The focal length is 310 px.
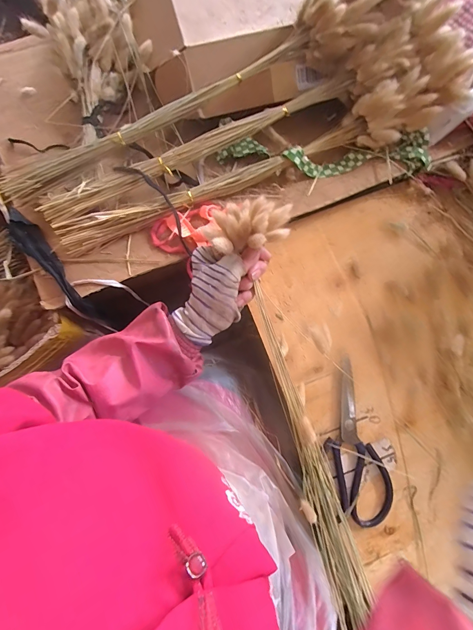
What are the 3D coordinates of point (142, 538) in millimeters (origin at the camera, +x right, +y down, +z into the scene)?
(-59, 139, 195)

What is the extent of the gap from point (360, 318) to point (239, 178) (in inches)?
10.09

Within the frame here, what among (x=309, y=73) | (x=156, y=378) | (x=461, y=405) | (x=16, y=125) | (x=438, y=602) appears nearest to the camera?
(x=438, y=602)

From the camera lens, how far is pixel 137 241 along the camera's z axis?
0.444m

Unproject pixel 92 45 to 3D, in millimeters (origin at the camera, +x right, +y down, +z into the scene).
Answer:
(-200, -374, 435)

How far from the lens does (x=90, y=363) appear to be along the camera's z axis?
1.204 ft

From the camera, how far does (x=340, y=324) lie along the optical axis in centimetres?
44.4

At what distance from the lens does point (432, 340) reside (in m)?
0.424

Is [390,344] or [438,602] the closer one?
[438,602]

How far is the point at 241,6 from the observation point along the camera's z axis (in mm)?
415

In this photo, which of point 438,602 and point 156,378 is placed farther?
point 156,378

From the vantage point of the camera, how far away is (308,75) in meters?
0.447

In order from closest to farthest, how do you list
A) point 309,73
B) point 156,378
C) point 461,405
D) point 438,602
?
point 438,602 → point 156,378 → point 461,405 → point 309,73

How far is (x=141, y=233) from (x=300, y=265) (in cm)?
23.4

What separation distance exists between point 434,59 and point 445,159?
12.8cm

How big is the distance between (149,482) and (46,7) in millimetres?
592

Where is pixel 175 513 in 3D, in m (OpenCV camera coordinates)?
(-0.041, 0.133, 0.210)

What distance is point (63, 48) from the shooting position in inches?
16.90

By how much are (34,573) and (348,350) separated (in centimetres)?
38.8

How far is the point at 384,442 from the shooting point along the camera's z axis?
0.409 meters

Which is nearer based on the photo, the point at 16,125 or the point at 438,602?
the point at 438,602

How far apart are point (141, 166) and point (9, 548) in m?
0.409

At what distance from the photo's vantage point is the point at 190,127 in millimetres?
456
